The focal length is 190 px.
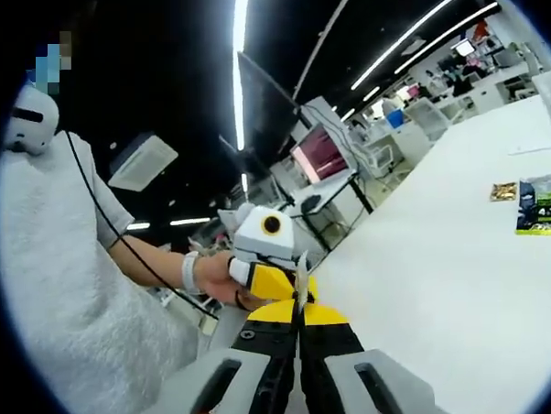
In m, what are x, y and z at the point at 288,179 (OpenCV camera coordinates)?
(0.315, -0.648, 4.616)

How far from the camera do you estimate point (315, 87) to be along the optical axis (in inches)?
156.08

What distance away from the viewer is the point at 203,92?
2180 mm

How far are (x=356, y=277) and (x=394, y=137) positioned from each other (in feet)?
9.22

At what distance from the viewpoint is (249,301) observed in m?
0.24

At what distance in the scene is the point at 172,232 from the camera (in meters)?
5.08

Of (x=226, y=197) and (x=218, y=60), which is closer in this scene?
(x=218, y=60)

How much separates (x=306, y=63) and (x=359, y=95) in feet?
8.56

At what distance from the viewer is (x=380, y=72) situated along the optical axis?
13.145ft

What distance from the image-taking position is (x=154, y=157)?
7.622ft

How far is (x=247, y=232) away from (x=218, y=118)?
3.23 metres

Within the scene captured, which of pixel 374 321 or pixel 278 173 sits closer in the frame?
pixel 374 321

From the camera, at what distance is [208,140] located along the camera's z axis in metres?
3.36

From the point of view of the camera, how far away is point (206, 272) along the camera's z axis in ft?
0.87

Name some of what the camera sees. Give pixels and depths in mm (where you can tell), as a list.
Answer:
- white bench [446,258]: 207 mm
- little gold packet [503,192]

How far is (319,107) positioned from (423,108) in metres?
3.58

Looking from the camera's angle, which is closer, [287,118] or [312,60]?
[287,118]

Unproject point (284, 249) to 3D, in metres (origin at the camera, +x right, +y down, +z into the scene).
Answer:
(0.011, 0.054, 0.242)
